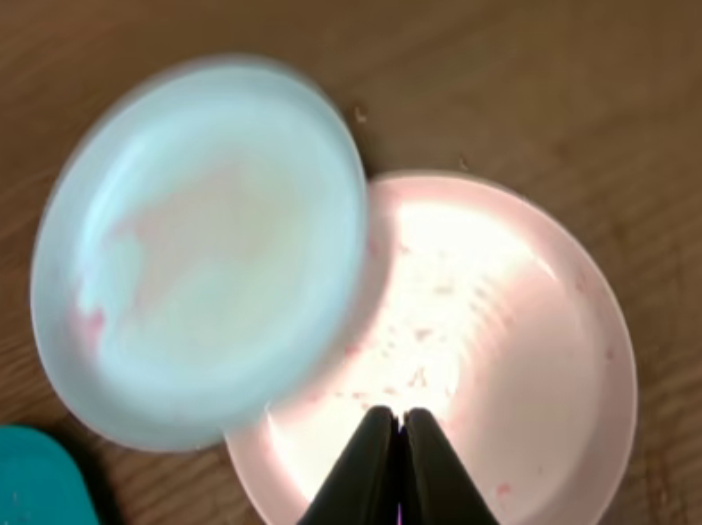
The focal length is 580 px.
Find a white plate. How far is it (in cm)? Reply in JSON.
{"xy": [200, 238], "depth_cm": 28.6}
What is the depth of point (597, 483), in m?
0.251
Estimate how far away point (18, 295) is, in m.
0.322
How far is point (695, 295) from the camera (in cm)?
27.1
